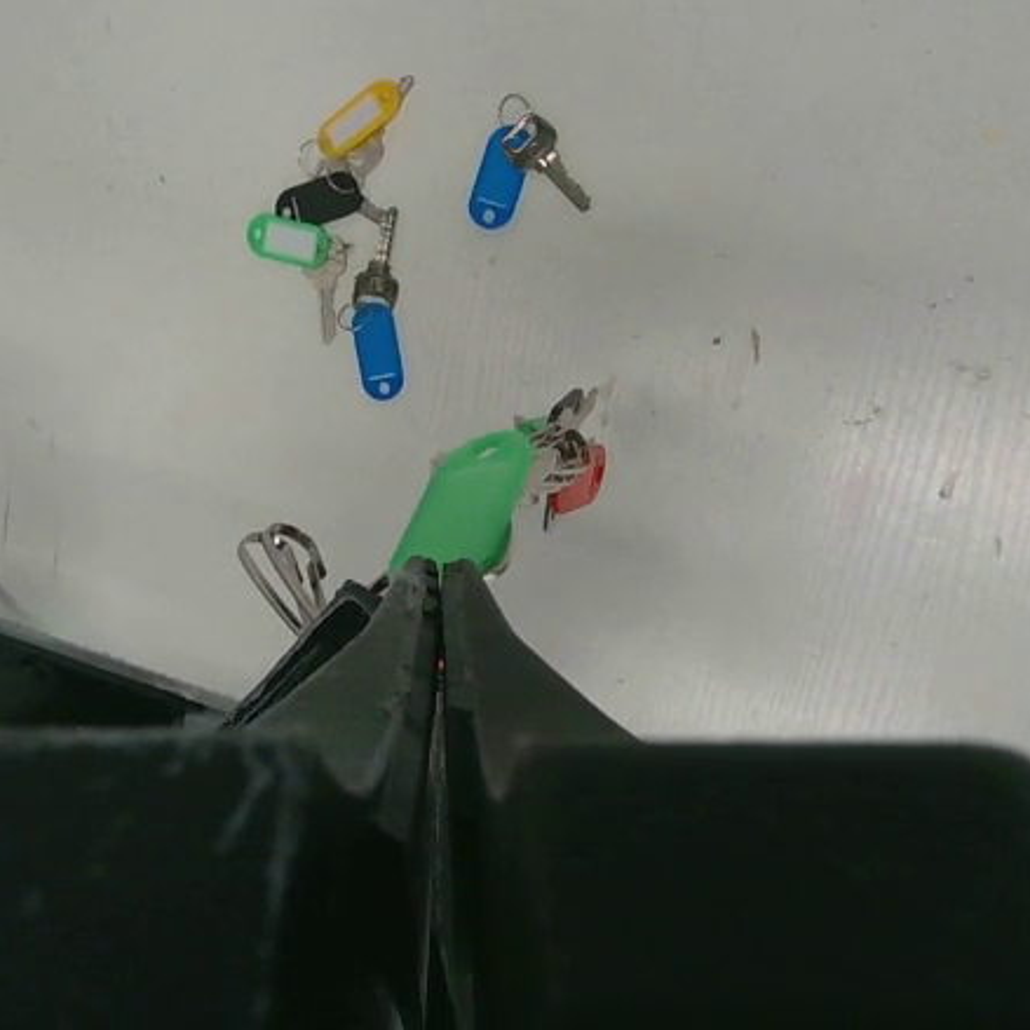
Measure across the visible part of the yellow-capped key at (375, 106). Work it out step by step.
Actual size ≈ 5.6 cm
Endpoints: (319, 149), (411, 80)
Size in pixels = √((411 − 319)² + (149 − 80)²) = 115 px
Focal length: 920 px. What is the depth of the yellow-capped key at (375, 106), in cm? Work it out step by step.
Distance from the camera = focal length × actual size / size in pixels = 920 × 5.6 / 115 = 44.8 cm
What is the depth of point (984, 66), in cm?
35.9
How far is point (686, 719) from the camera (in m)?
0.420
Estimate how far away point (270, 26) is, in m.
0.464
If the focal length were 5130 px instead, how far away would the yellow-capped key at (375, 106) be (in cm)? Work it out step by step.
Distance from the camera = focal length × actual size / size in pixels = 5130 × 5.6 / 115 = 249.8 cm
